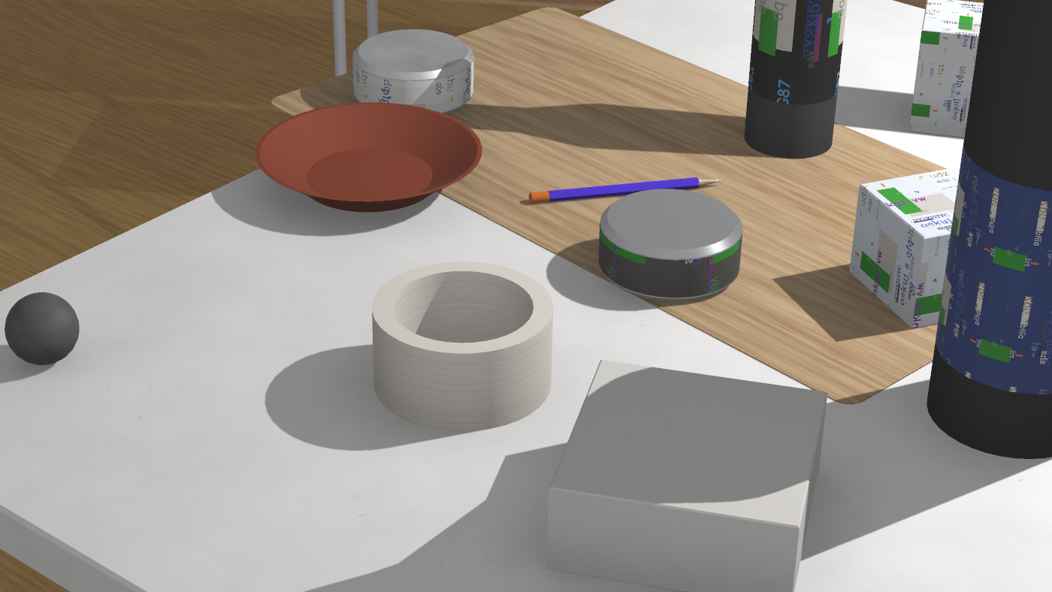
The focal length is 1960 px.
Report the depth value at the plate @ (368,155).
Roughly 1.30 meters.

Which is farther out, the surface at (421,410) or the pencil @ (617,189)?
The pencil @ (617,189) is the more distant one.

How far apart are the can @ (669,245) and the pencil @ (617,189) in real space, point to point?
Close to 0.13 meters.

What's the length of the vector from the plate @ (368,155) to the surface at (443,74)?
Around 0.09 meters.

